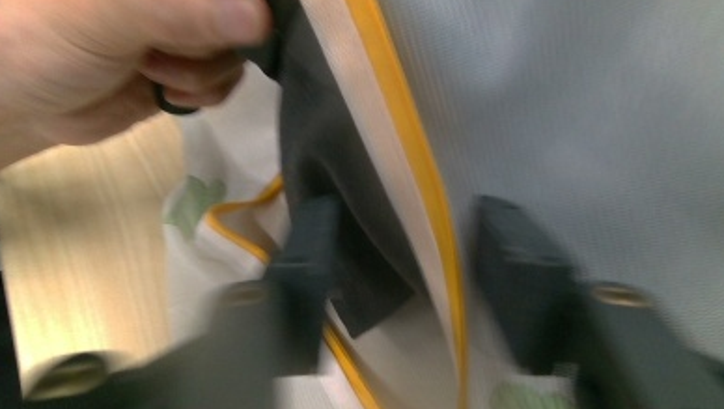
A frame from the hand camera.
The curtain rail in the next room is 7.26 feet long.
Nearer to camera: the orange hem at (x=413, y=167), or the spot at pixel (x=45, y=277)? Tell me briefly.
Going with the orange hem at (x=413, y=167).

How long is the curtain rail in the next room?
7.26 feet

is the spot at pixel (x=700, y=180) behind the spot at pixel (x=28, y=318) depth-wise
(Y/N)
N

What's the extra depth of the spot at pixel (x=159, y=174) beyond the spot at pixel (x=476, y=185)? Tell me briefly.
13.7 centimetres more distance.

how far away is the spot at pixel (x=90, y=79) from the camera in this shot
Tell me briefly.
13.8 centimetres from the camera.

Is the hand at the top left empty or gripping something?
Gripping something

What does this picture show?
A blurry close-up of a hand holding a dark strip of material beside pale fabric with yellow-orange edging, with dark gripper parts in the foreground.

